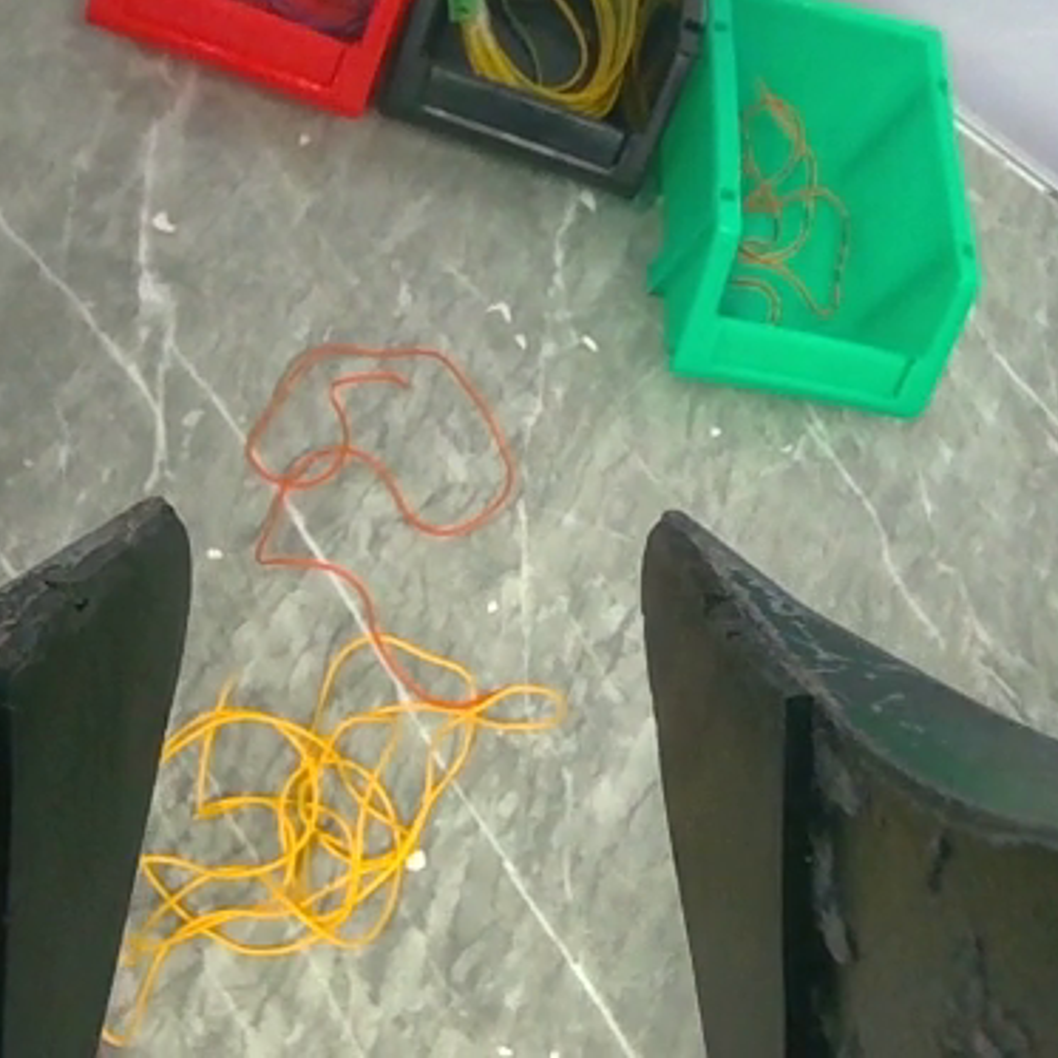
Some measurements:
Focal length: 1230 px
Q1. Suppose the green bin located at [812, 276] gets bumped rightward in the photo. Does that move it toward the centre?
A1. no

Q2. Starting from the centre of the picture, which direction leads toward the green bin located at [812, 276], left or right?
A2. right

